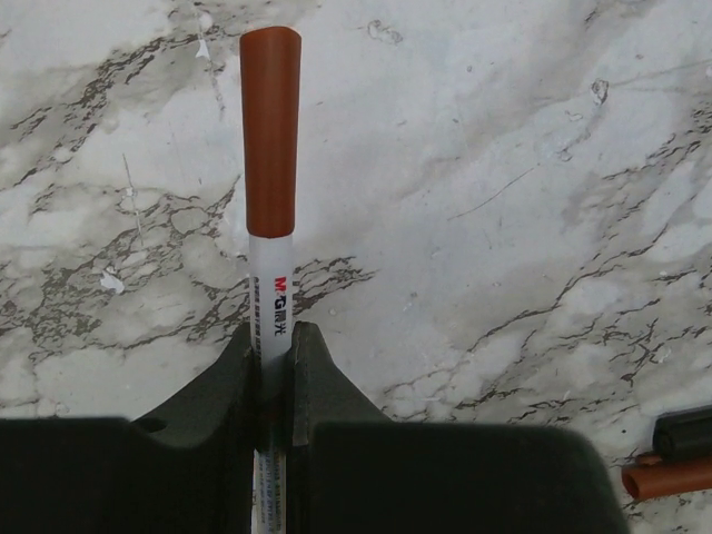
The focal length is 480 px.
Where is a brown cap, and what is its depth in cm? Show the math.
Location: (269, 47)
Edges: (244, 132), (296, 132)
Span in pixels = 296 - 244 = 52 px
True span ≈ 1.0 cm
Distance from the camera = focal length * true span / span in pixels = 480 * 1.0 / 52 = 9.2 cm
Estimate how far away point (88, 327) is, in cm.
17.1
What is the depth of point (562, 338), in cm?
17.8
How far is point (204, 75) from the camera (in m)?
0.163
